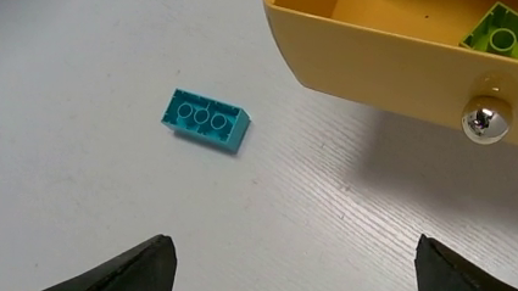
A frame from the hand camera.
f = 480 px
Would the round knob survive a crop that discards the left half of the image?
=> Yes.
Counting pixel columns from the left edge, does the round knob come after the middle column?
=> Yes.
